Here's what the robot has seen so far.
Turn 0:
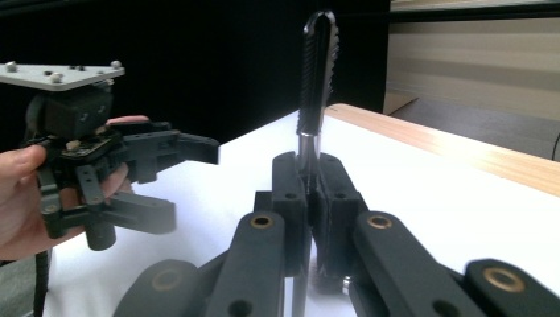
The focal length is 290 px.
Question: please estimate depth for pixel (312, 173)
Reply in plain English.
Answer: Around 3.6 inches.

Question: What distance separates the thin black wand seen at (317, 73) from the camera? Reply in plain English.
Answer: About 3.1 inches.

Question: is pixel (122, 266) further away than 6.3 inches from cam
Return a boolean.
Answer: True

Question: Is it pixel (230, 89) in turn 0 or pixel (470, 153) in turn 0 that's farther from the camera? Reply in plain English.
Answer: Pixel (230, 89) in turn 0, I'd say.

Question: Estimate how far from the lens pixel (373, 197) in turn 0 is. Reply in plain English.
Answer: Approximately 13.8 inches.

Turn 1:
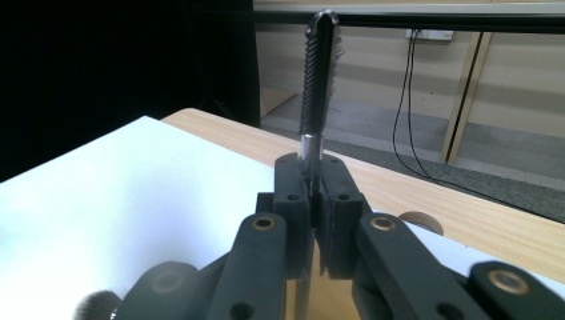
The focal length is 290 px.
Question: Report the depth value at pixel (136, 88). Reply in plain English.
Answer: Roughly 50.9 inches.

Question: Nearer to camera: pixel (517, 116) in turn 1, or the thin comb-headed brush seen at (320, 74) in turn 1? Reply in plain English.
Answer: The thin comb-headed brush seen at (320, 74) in turn 1 is in front.

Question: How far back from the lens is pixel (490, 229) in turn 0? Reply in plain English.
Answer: Approximately 11.0 inches.

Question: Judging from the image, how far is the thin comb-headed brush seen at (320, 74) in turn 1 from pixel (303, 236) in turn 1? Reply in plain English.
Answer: Best guess: 1.7 inches.

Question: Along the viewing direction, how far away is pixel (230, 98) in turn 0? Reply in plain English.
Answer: Looks like 46.1 inches.

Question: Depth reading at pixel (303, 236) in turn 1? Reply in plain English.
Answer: Depth: 3.1 inches.

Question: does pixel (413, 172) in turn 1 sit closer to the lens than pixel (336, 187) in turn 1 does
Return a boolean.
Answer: False

